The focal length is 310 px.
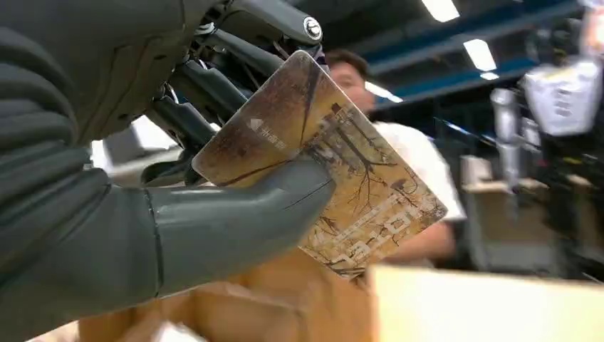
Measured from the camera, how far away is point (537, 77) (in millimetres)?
1636

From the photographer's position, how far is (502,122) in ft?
6.031
